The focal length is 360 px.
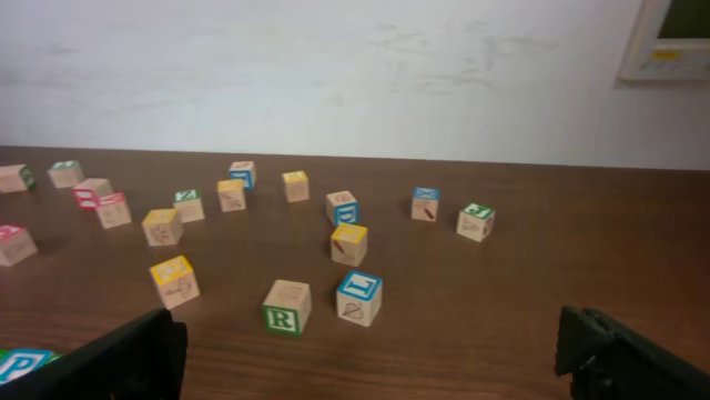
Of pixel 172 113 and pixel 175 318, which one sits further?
pixel 172 113

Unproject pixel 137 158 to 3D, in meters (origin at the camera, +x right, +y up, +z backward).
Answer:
(-0.379, 0.071, -0.631)

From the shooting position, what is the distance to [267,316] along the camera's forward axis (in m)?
0.30

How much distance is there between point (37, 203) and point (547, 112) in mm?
764

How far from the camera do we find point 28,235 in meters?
0.39

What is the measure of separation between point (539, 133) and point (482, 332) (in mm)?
407

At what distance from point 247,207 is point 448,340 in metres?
0.31

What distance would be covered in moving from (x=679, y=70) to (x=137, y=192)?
794 mm

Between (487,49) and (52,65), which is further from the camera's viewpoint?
(52,65)

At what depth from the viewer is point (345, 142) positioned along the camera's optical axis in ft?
2.04

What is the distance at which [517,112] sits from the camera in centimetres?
57.0

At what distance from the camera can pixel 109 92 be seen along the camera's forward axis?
616mm

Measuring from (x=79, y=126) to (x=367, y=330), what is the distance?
666 mm

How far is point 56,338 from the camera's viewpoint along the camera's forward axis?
0.30 metres

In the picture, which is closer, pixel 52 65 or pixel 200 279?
pixel 200 279

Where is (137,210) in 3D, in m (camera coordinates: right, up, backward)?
(-0.286, -0.016, -0.477)

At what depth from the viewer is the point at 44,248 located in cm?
40.7

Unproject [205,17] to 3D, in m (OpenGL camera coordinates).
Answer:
(-0.222, 0.275, -0.543)

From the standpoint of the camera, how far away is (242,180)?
520 millimetres

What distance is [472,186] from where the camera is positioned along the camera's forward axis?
0.54 m

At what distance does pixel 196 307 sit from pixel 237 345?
0.209ft

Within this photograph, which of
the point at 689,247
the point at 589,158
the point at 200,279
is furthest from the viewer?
the point at 589,158

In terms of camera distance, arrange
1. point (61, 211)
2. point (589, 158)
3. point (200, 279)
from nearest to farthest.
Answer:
point (200, 279) → point (61, 211) → point (589, 158)
